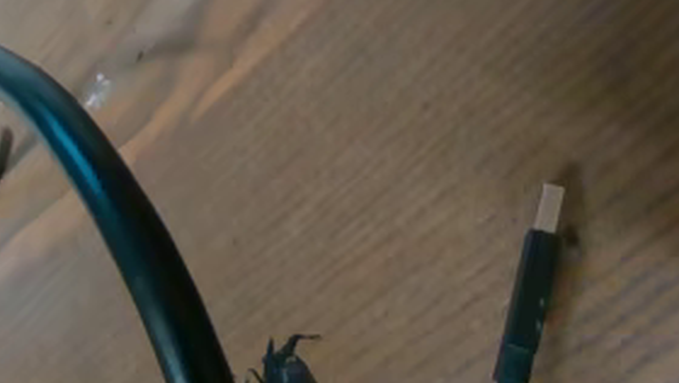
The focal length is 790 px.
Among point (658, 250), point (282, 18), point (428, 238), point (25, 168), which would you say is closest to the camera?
point (658, 250)

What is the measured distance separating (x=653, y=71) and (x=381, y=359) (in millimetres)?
98

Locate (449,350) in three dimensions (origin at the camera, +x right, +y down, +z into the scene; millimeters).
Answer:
(27, 40, 207)

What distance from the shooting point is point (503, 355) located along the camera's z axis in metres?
0.197

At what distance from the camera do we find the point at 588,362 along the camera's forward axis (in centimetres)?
18.9

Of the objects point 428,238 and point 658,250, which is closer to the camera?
point 658,250

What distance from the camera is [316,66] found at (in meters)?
0.239

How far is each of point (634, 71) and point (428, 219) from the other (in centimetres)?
6.1

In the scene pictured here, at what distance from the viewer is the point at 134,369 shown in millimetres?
266

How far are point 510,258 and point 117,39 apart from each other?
173 millimetres

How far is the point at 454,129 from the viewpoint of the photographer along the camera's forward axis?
21.2 cm

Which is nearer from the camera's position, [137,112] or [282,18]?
[282,18]

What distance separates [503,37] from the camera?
0.683 ft

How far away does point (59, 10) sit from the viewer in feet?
1.037

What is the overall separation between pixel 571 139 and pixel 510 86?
0.021 meters

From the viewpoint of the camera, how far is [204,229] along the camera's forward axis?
10.08 inches

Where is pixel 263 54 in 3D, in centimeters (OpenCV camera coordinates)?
(-2.5, -4.4, 25.1)

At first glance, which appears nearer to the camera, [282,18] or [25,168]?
[282,18]

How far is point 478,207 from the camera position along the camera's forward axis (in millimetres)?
207

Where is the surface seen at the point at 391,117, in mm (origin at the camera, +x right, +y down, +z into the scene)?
(14, -21, 223)

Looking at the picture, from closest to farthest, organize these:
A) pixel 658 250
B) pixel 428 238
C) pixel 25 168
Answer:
pixel 658 250
pixel 428 238
pixel 25 168

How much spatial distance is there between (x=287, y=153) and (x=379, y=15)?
0.163 feet

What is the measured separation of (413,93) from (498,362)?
74 millimetres
